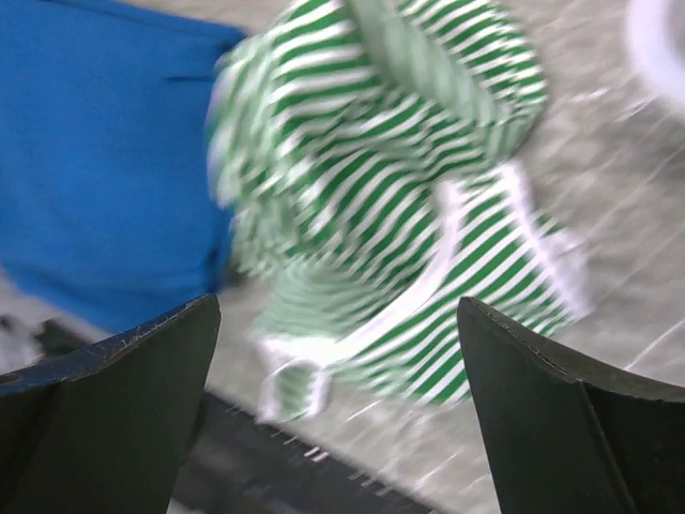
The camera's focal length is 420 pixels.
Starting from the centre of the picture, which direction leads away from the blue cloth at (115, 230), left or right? right
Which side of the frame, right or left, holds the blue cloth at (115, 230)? left
